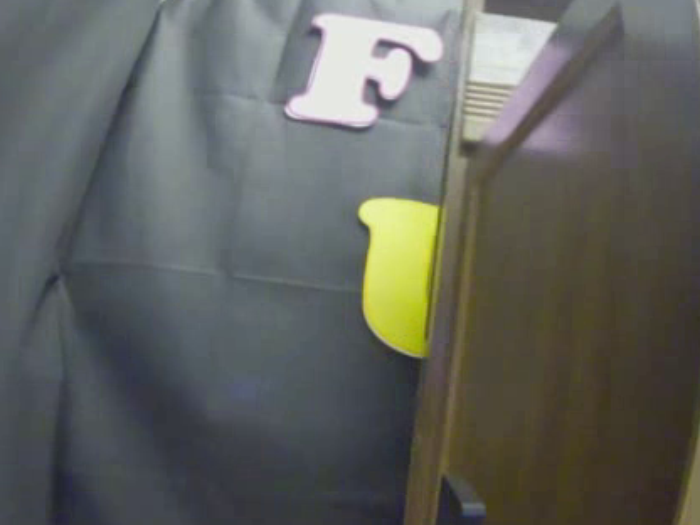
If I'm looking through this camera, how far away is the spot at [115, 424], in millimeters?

364 mm

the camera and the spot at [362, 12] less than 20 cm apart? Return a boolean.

false

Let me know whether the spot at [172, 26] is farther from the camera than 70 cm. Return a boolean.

false

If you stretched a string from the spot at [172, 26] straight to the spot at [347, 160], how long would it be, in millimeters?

228 mm

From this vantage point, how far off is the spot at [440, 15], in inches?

17 in

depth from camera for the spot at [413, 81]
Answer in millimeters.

422 mm

